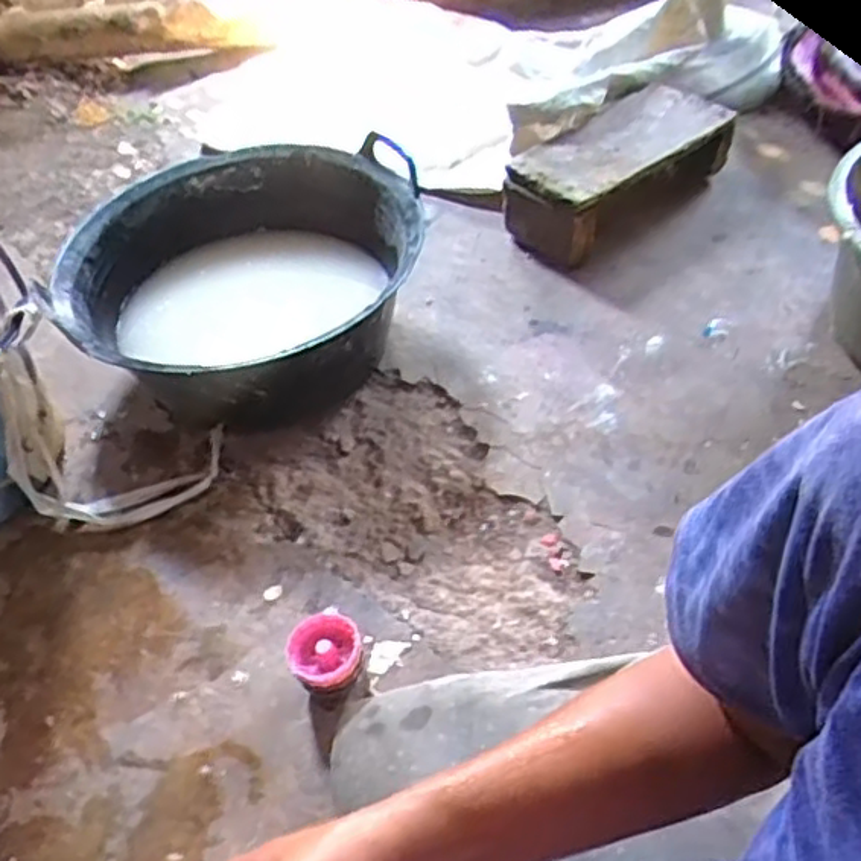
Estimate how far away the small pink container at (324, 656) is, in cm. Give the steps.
Opposite edges: (327, 608), (327, 693)
Physical span ≈ 7.6 cm
Span in the image = 693 − 608 = 85 px
Focal length ≈ 860 px
Distance from the camera = focal length × physical span ÷ span in the image = 860 × 7.6 ÷ 85 = 76.9 cm
